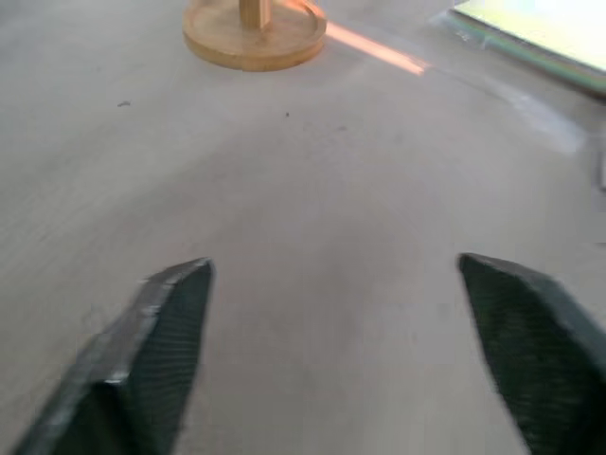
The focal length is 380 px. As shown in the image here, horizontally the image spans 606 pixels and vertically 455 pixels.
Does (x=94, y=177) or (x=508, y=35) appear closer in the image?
(x=94, y=177)

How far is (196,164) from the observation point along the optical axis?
22.5 cm

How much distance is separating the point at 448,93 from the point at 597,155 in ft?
0.363

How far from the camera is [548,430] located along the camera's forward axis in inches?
2.61

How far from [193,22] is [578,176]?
12.39 inches

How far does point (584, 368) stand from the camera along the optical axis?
59 millimetres

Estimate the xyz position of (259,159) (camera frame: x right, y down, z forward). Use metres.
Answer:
(-0.023, -0.042, 0.231)

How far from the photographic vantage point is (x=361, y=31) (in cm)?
33.8

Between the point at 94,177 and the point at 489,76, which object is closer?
the point at 94,177

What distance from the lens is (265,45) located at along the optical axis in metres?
0.296

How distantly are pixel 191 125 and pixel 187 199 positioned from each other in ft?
0.216

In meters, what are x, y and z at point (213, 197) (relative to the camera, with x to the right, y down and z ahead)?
(-0.047, -0.017, 0.209)

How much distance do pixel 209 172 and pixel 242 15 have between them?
17.4 cm

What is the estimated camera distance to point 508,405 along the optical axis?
7.8cm

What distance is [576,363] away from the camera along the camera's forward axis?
0.060 m

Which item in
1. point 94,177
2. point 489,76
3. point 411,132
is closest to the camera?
point 94,177

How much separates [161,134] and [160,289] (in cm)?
19.0

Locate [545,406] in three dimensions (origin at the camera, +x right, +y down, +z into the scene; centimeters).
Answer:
(4.5, 3.2, 6.7)

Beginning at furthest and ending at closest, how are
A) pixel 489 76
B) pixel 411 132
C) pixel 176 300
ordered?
pixel 489 76
pixel 411 132
pixel 176 300

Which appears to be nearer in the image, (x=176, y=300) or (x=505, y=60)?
(x=176, y=300)

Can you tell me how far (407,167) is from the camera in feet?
0.770

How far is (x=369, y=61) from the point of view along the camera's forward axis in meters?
0.310

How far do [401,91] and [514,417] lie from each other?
0.258 metres
